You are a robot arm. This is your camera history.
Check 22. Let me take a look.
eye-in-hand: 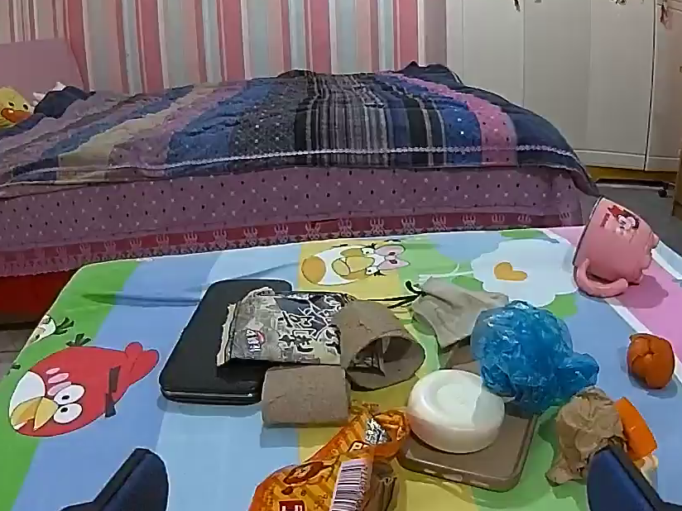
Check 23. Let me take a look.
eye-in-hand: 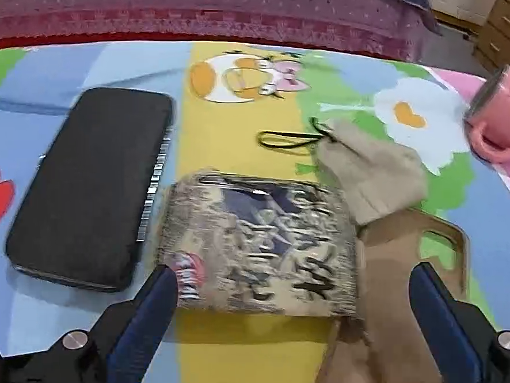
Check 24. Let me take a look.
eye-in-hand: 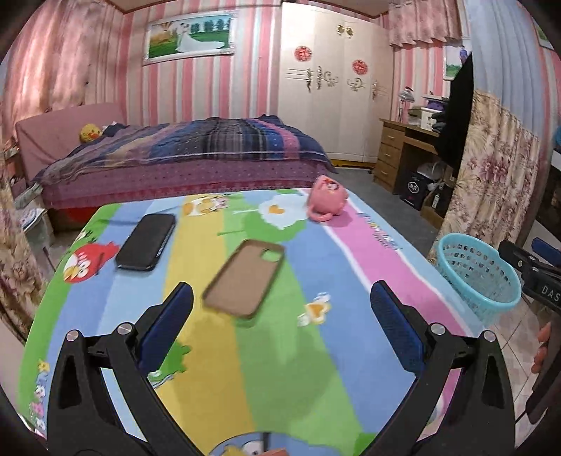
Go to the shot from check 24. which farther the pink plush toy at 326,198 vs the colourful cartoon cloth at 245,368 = the pink plush toy
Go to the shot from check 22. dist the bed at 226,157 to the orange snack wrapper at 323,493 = 1.050 metres
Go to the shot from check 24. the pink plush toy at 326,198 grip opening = 0.080 metres
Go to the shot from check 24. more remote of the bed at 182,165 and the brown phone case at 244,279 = the bed
